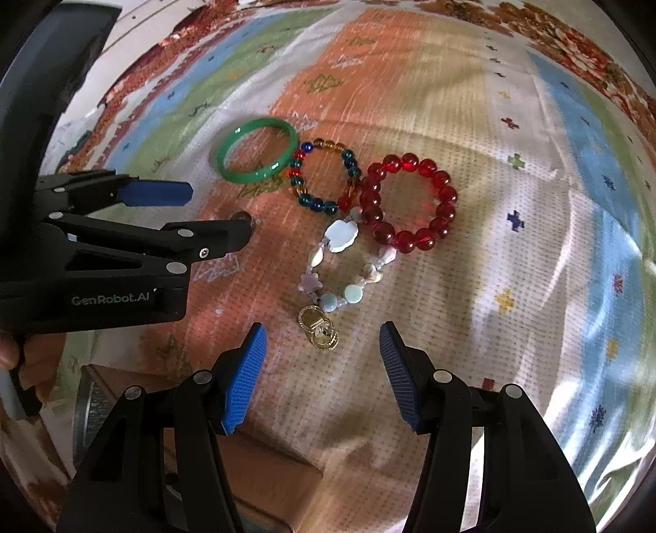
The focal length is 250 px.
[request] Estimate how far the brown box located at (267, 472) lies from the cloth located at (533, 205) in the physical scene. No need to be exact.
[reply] roughly 0.24m
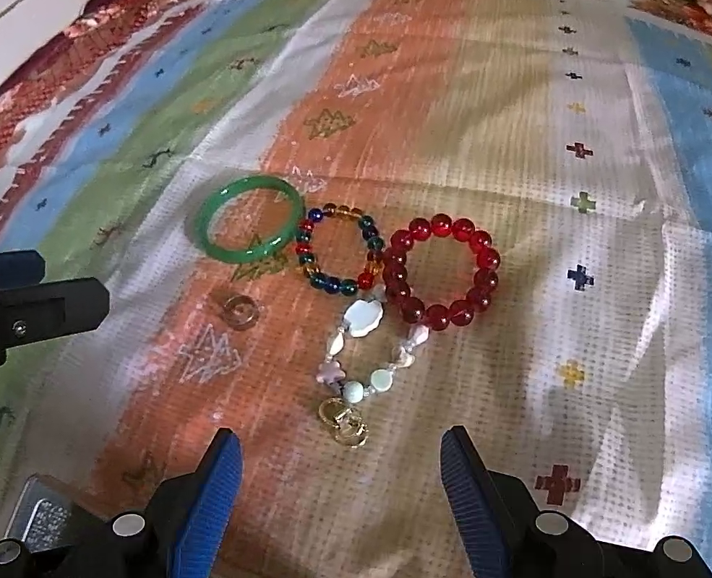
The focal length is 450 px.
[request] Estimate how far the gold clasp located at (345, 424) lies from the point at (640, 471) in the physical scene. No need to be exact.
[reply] roughly 0.14m
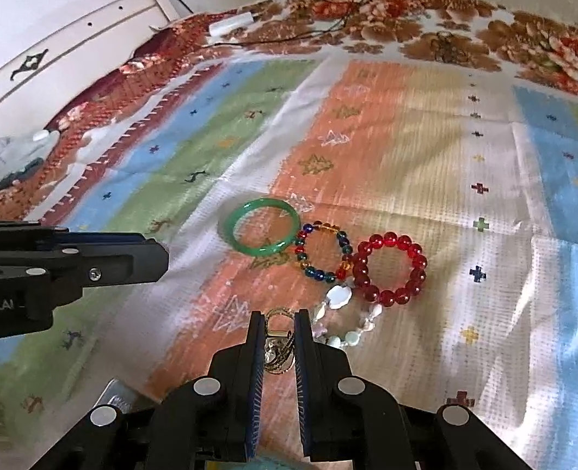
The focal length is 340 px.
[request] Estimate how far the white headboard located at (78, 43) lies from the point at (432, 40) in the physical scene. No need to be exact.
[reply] roughly 1.02m
